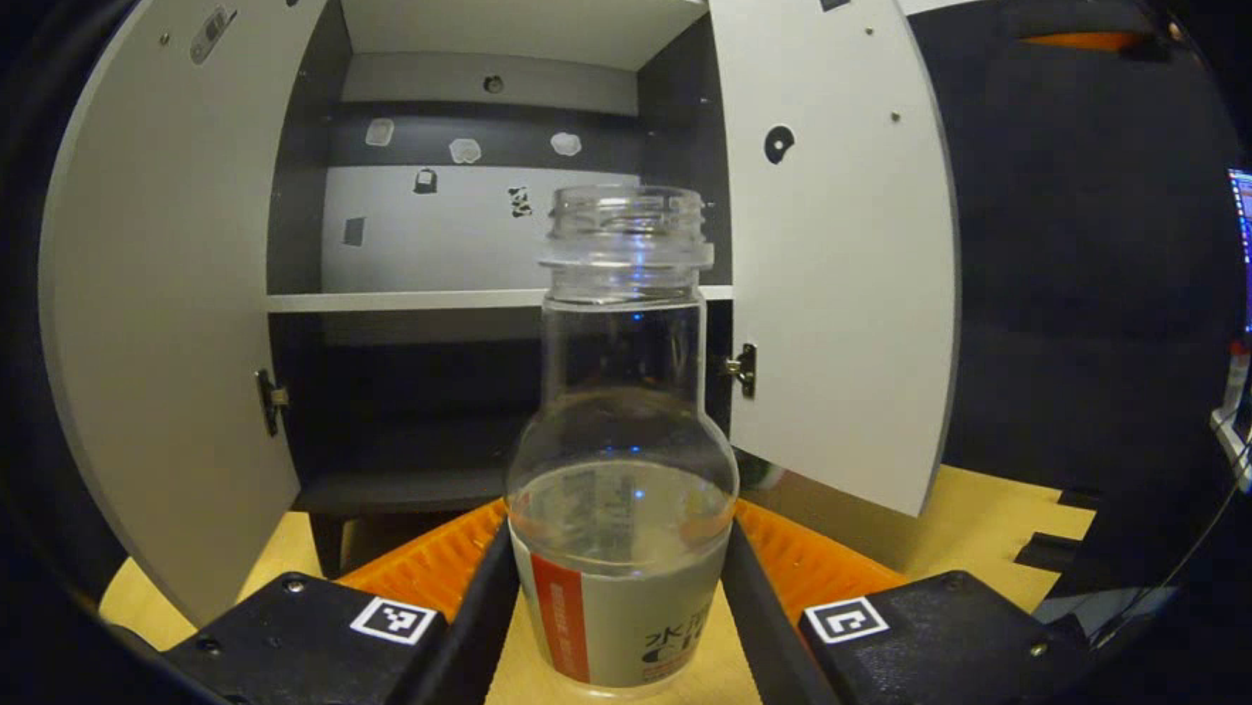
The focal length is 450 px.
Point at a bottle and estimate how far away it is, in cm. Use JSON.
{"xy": [618, 487], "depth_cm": 9.5}
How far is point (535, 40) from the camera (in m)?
0.578
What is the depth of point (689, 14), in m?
0.509
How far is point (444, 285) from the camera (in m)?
0.606
